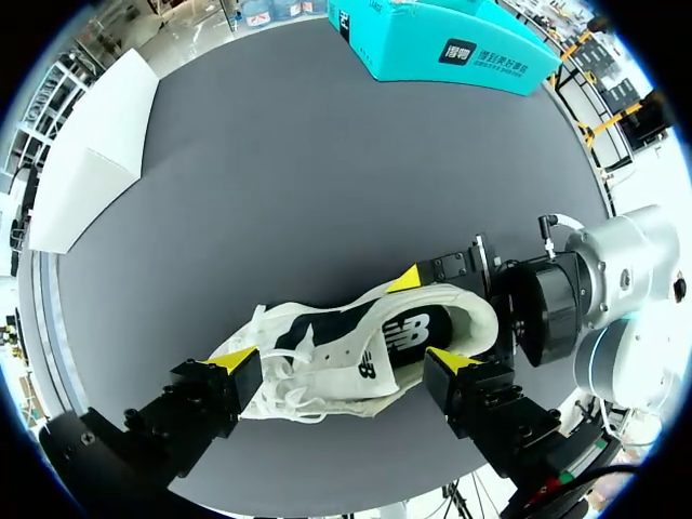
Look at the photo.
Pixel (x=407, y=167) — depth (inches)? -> 10.1 in
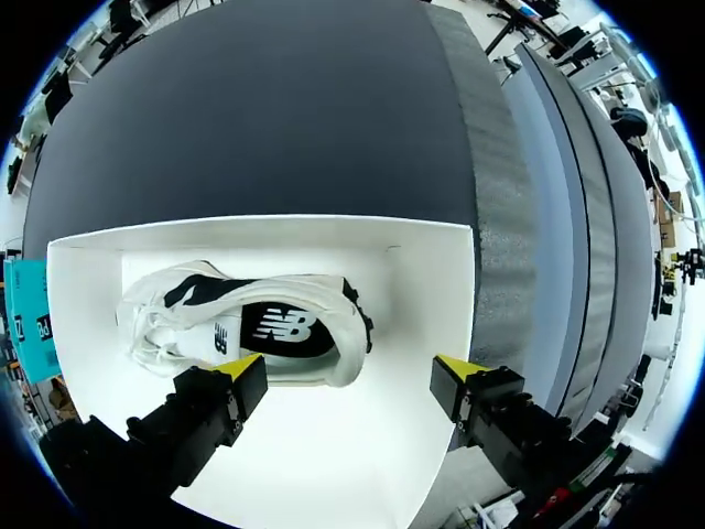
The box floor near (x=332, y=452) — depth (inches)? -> 9.5 in
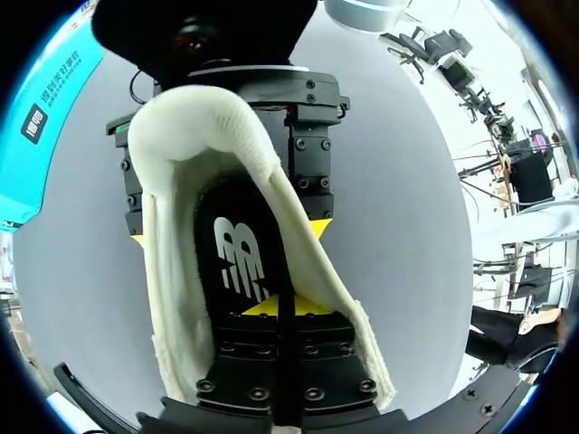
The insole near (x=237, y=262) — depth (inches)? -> 4.2 in
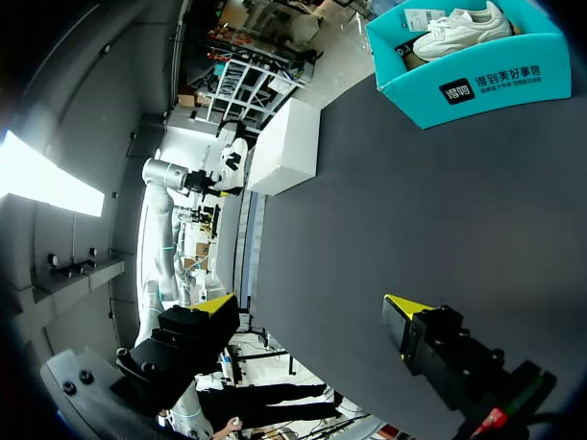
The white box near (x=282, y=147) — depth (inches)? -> 25.1 in
